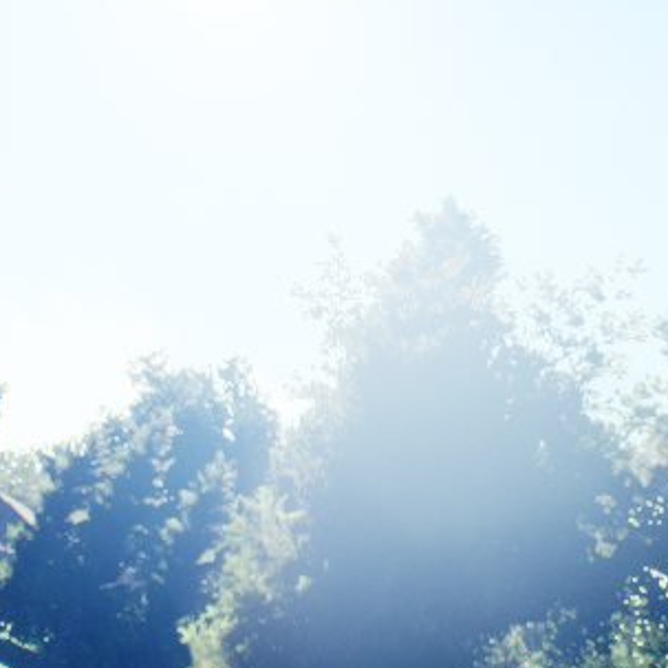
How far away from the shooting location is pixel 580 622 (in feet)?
181

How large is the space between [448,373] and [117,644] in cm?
2474

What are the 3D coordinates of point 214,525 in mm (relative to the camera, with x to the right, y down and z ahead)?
(-6734, 10470, 44583)

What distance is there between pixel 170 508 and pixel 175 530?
78.4 ft

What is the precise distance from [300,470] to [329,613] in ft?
19.7

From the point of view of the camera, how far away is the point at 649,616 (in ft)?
152

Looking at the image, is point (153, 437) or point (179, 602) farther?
point (153, 437)

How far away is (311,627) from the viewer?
25.9 meters

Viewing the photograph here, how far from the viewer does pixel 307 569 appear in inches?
1143

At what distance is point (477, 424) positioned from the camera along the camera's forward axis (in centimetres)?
2821

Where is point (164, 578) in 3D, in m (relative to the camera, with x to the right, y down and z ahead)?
(-9.21, 12.83, 43.26)

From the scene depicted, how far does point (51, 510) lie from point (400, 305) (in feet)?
87.4

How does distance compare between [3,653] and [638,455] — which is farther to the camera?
[3,653]

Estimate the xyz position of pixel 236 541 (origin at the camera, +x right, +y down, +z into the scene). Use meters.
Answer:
(-3.61, 7.51, 29.60)

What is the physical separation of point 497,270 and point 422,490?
35.0 feet

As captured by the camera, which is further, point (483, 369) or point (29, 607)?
point (29, 607)

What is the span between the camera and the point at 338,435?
2884 cm

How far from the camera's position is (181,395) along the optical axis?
67.1 metres

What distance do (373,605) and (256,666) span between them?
15.0 ft

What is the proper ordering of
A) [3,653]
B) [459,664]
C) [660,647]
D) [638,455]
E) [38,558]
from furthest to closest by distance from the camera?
[660,647], [38,558], [3,653], [638,455], [459,664]

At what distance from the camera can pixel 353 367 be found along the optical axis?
33214 mm

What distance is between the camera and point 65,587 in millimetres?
42837

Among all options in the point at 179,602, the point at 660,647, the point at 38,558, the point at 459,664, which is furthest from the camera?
the point at 660,647
